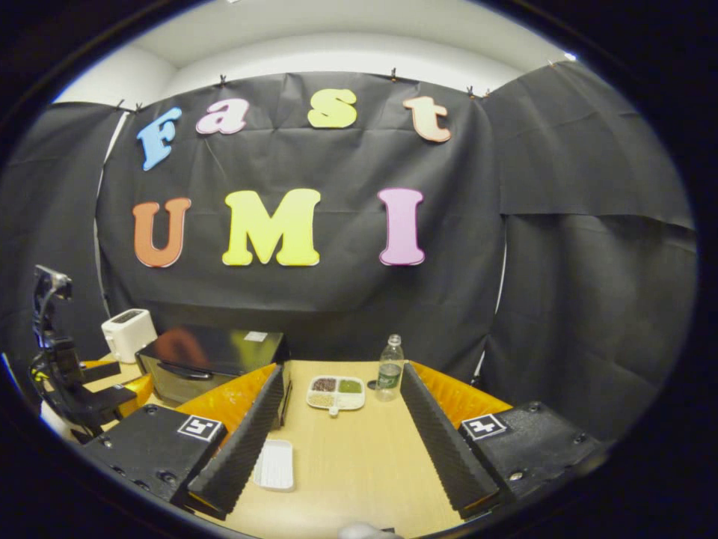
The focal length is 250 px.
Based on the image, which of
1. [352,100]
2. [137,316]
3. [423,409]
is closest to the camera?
[423,409]

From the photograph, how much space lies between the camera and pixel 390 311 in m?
0.77

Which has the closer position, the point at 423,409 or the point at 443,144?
the point at 423,409

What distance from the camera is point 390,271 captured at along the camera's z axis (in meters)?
0.75

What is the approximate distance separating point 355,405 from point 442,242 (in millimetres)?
613

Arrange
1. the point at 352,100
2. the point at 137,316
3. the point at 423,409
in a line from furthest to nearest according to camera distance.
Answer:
the point at 352,100
the point at 137,316
the point at 423,409

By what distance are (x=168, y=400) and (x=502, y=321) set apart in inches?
42.69

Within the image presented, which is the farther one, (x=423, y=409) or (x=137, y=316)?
(x=137, y=316)

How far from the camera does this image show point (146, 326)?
553 mm

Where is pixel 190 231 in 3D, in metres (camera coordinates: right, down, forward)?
(-0.563, -0.149, 0.658)

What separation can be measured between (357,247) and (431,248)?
0.798 ft

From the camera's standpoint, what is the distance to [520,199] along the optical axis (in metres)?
0.65

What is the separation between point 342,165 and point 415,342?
2.354 feet

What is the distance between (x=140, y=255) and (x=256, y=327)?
1.828 feet

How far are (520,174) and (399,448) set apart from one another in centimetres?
96.0

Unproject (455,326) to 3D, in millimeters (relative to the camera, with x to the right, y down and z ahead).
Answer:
(352, 227, 799)

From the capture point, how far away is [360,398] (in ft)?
1.80

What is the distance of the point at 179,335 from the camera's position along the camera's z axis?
468 mm

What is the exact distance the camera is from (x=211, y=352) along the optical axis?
0.42 metres

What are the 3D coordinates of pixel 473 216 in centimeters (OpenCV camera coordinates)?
(40.2, -20.8, 75.5)

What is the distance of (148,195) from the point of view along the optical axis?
1.982ft

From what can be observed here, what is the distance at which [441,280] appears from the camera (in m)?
0.78

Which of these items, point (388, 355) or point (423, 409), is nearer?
point (423, 409)
